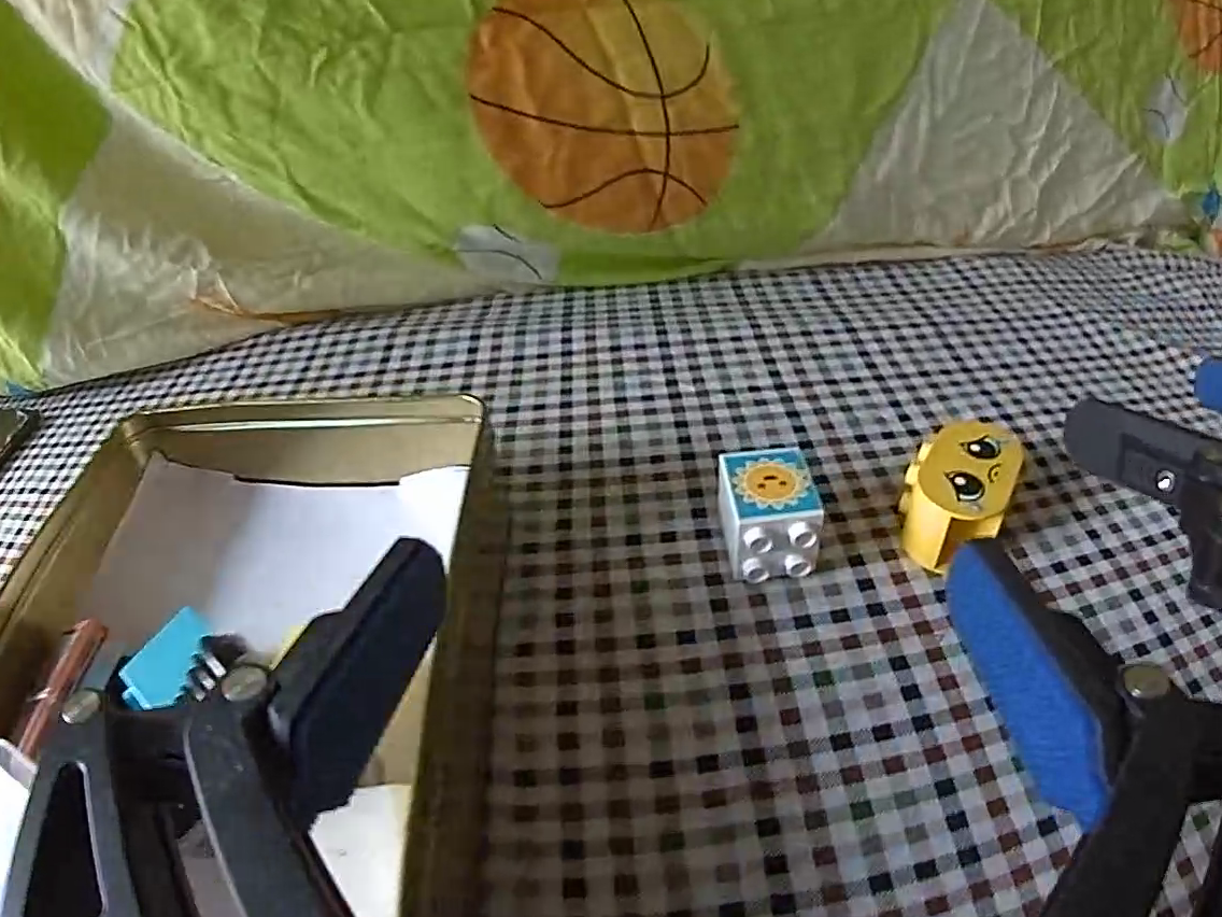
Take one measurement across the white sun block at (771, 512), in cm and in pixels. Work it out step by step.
Physical size ≈ 4.8 cm
Endpoints: (762, 450), (781, 577)
Size in pixels = √((781 - 762)² + (577 - 450)²) = 128 px
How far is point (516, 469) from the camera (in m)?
0.286
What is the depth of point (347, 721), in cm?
7.2
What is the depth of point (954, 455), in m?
0.243
